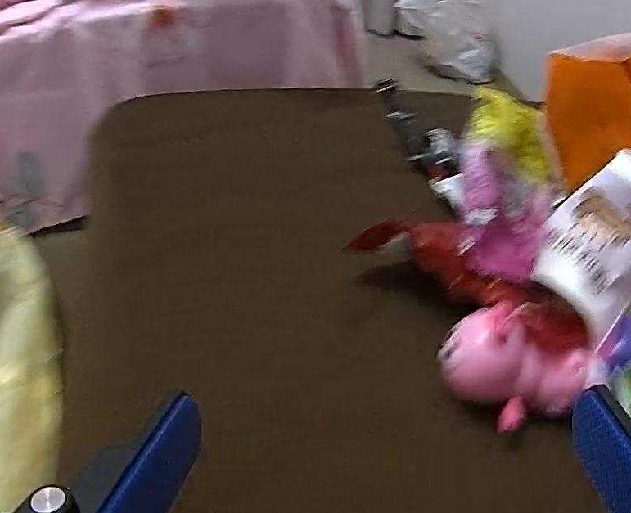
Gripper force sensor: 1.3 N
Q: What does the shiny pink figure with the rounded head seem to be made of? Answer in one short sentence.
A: It seems to be made of smooth plastic or rubber.
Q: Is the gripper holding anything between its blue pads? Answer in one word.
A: No
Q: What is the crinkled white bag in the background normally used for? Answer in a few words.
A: Carrying or holding things
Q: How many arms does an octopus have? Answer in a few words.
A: Eight arms
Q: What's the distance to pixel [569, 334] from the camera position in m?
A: 0.191 m
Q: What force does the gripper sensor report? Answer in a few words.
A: 1.3 N
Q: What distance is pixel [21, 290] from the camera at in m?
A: 0.230 m
